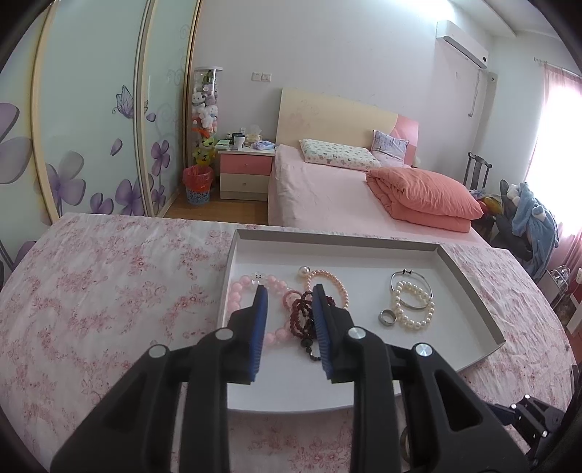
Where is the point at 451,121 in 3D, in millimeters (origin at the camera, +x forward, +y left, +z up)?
(1936, -1978, 1423)

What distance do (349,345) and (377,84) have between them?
2.431m

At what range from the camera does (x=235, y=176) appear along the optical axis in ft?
6.011

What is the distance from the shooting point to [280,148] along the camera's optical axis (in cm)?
186.6

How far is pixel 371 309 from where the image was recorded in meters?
0.239

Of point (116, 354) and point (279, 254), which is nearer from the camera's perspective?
point (116, 354)

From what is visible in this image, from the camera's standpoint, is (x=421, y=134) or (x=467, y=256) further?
(x=421, y=134)

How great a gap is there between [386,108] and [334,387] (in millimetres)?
2443

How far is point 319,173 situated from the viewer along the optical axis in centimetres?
150.2

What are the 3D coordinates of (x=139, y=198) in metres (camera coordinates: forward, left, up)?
(1.227, 1.001, 0.262)

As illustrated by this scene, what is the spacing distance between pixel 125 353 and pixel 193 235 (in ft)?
0.643

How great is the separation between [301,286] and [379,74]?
7.741ft

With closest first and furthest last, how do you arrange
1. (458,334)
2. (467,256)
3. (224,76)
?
1. (458,334)
2. (467,256)
3. (224,76)

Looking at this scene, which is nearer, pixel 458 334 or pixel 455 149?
pixel 458 334

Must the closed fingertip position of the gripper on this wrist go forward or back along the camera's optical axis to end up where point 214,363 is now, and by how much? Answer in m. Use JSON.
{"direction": "back", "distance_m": 0.070}

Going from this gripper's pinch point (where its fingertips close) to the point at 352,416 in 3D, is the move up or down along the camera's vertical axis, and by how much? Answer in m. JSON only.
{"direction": "down", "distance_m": 0.115}

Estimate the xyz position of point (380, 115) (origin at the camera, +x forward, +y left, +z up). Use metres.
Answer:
(1.858, -0.897, 1.219)

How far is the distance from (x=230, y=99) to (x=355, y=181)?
1.360 m

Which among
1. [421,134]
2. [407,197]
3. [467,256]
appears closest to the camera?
[467,256]

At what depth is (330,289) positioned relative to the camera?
256 millimetres

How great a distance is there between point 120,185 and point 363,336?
138.7 cm

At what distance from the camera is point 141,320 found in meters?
0.180

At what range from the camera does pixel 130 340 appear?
0.159 meters

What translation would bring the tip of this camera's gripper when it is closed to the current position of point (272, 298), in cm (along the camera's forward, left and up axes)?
(10.5, 1.9, -3.1)

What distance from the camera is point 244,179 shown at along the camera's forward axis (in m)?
1.855

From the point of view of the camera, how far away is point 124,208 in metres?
1.059

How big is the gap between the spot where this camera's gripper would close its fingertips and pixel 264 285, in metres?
0.118
